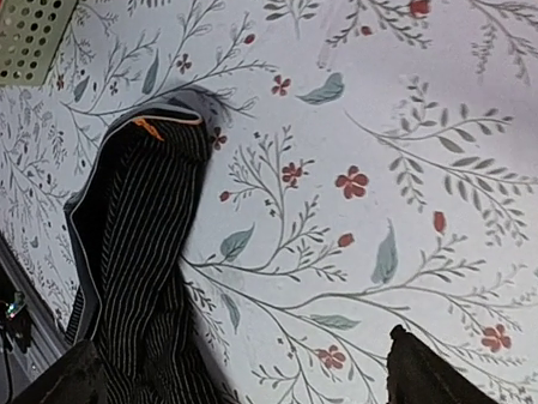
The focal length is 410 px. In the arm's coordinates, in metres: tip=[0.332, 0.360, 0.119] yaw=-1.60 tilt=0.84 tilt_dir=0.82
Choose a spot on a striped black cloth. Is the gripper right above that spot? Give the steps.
Striped black cloth: pixel (138, 205)
Going straight down, the gripper lands at: (397, 271)
Gap right in the image ≈ -0.169 m
Gap up in the image ≈ 0.031 m
Image right, in the arm's axes = (cos(yaw), sin(yaw)) = (cos(-1.60), sin(-1.60)) = (-0.029, -1.000)
Image up, in the arm's axes = (-sin(yaw), cos(yaw)) = (1.000, -0.029)
Move = gap right * image right + gap up * image up = -0.169 * (-0.029, -1.000) + 0.031 * (1.000, -0.029) = (0.036, 0.168) m
Goal = tip + move = (0.332, 0.360) + (0.036, 0.168) = (0.368, 0.528) m
Distance to move = sqrt(0.036^2 + 0.168^2) = 0.172 m
Lined up (within 0.02 m)? 0.172 >= 0.02, so no
